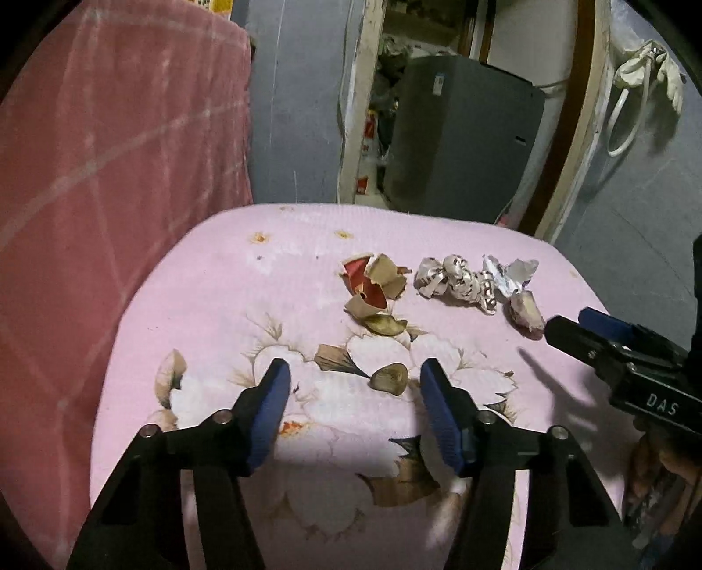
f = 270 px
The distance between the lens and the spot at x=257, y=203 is 23in.
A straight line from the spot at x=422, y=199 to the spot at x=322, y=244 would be 37in long.
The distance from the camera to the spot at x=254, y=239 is 8in.
